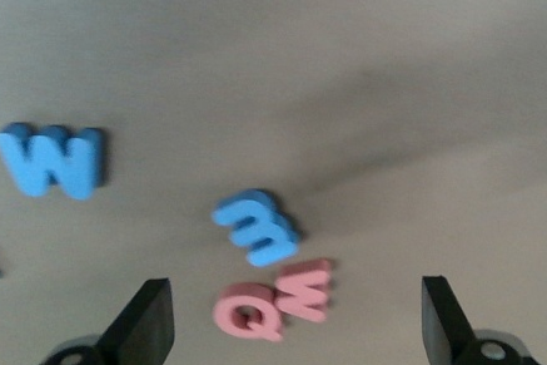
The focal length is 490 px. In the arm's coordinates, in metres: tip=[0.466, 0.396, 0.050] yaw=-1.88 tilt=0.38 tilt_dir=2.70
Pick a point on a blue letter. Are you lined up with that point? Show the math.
Blue letter: pixel (44, 159)
Going straight down, the gripper lands at: (309, 193)
Gap right in the picture ≈ -0.107 m
Gap up in the picture ≈ 0.022 m
Picture right, in the arm's axes = (cos(yaw), sin(yaw)) = (cos(-1.88), sin(-1.88)) = (-0.304, -0.953)
Picture up, in the arm's axes = (-sin(yaw), cos(yaw)) = (0.953, -0.304)
Move = gap right * picture right + gap up * picture up = -0.107 * (-0.304, -0.953) + 0.022 * (0.953, -0.304) = (0.053, 0.095) m
Target = tip + move = (0.466, 0.396) + (0.053, 0.095) = (0.519, 0.491) m
Distance to move = sqrt(0.053^2 + 0.095^2) = 0.109 m
Lined up (within 0.02 m)? 0.109 >= 0.02, so no
